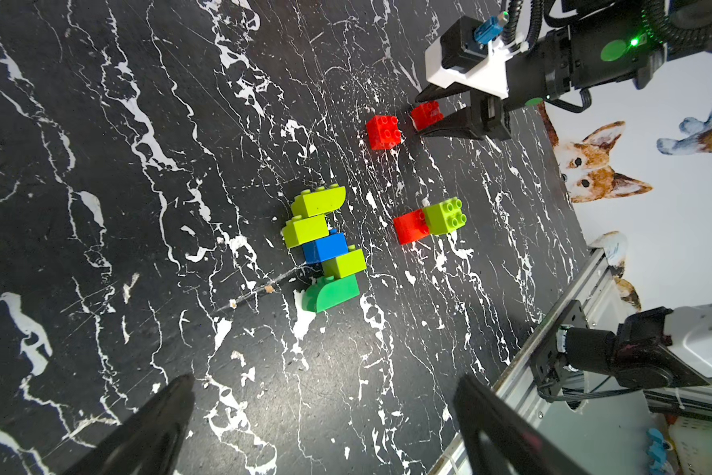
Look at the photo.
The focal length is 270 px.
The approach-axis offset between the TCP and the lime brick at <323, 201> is 172 mm.
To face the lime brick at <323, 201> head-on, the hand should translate 3 mm to the left and 4 mm up.
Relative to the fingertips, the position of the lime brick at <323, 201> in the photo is higher.
